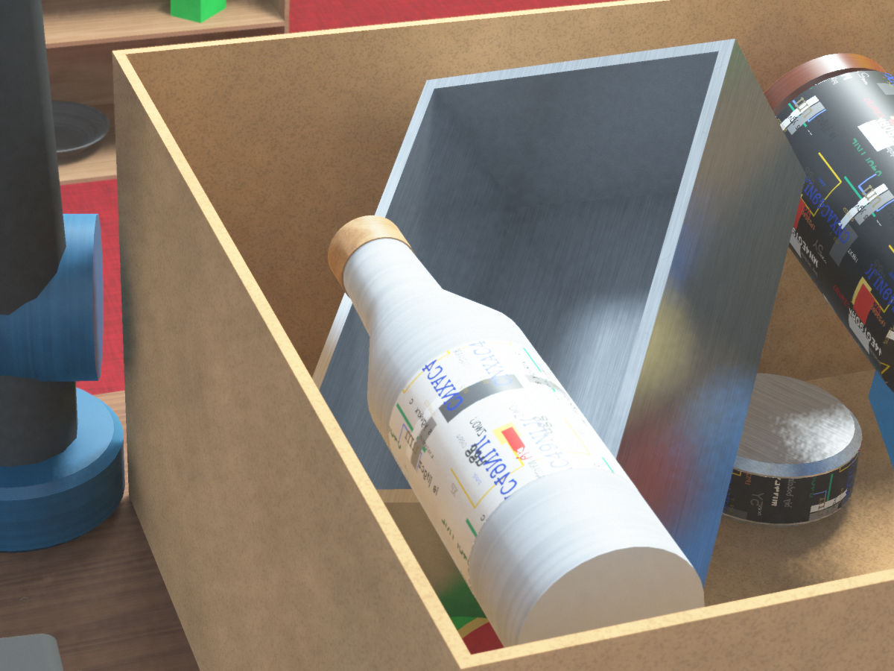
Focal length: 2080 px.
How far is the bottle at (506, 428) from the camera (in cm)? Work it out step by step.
True size ≈ 5.8 cm
Edge pixels: (416, 494), (562, 388)
Size in the image = sqrt((562 - 416)^2 + (494 - 388)^2) = 180 px
Distance from the camera = focal length * true size / size in the image = 2080 * 5.8 / 180 = 67.0 cm
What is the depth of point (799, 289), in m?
1.032
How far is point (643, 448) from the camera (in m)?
0.706
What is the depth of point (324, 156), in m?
0.898
